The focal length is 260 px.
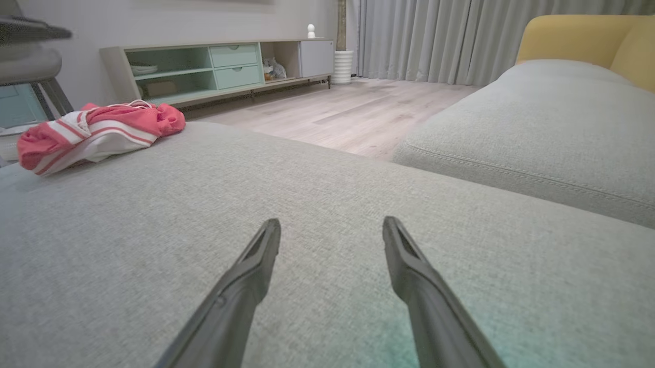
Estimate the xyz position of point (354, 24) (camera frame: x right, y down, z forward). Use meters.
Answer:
(0.370, -2.150, 3.596)

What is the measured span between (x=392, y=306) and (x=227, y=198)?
0.142 m

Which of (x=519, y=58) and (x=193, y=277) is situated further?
(x=519, y=58)

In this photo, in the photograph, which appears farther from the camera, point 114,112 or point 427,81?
point 427,81

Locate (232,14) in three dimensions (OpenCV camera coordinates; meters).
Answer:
(-0.819, -1.458, 2.278)

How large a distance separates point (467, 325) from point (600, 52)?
2.691m

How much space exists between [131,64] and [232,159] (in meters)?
2.072

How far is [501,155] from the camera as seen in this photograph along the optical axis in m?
0.365

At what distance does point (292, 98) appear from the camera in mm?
2590

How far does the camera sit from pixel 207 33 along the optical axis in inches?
85.14

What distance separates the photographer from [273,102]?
2431mm

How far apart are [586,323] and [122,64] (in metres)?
2.085

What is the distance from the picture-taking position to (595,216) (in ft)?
0.560

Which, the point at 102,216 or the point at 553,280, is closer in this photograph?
the point at 553,280

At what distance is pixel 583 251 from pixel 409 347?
4.96 inches

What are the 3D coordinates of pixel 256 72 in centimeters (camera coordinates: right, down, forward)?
(-59.5, -92.8, 219.6)

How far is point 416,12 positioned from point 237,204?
12.392ft

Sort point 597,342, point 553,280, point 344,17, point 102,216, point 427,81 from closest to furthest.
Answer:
1. point 597,342
2. point 553,280
3. point 102,216
4. point 344,17
5. point 427,81

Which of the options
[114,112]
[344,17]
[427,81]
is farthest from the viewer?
[427,81]

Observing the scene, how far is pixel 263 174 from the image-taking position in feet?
0.766

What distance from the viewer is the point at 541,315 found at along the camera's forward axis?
99 mm

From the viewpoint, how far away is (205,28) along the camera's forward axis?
2.135 m

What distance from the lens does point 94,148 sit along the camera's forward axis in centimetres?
26.7
